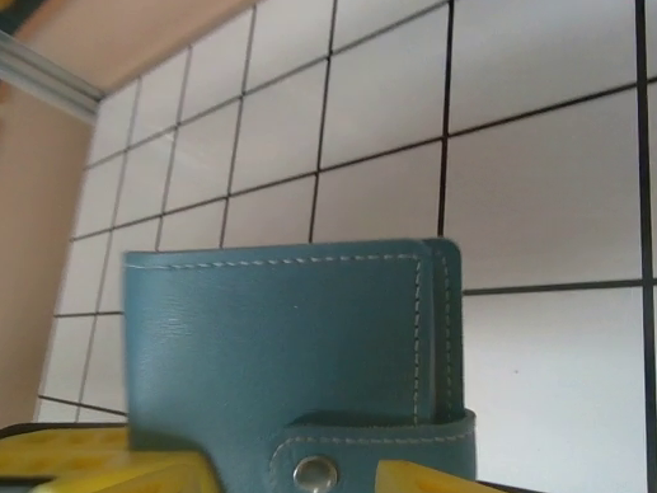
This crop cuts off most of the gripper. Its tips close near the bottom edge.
lens-to-wallet located at (304, 365) distance = 11.1 cm
shift to point the gripper at the wallet located at (304, 365) = Right by 0.4 cm; up by 1.1 cm
